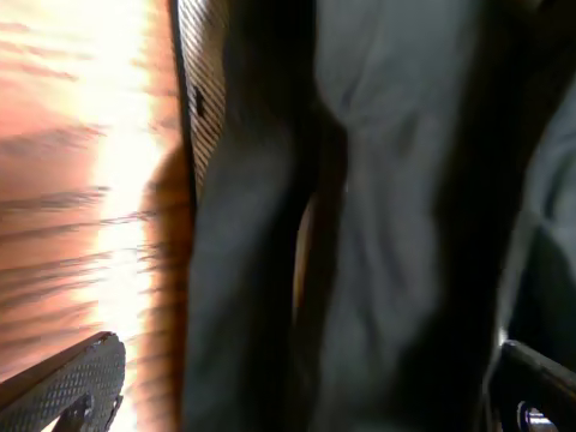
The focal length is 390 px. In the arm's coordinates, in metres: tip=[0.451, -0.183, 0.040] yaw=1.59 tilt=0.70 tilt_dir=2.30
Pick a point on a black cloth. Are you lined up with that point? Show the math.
Black cloth: pixel (475, 121)
Spot straight below the gripper: (244, 316)
Offset right in the picture ≈ 0.097 m
Offset up in the picture ≈ 0.074 m
Picture right, in the arm's axes = (cos(yaw), sin(yaw)) = (cos(1.59), sin(1.59)) = (-0.019, 1.000)
Picture up, in the arm's axes = (-sin(yaw), cos(yaw)) = (-1.000, -0.019)
Move = offset right × picture right + offset up × picture up = 0.097 × (-0.019, 1.000) + 0.074 × (-1.000, -0.019) = (-0.076, 0.096) m
New position = tip + move = (0.451, -0.183) + (-0.076, 0.096) = (0.375, -0.087) m
Length of the move = √((-0.076)² + 0.096²) = 0.122 m
Lined up (within 0.02 m)? 0.122 ≥ 0.02, so no
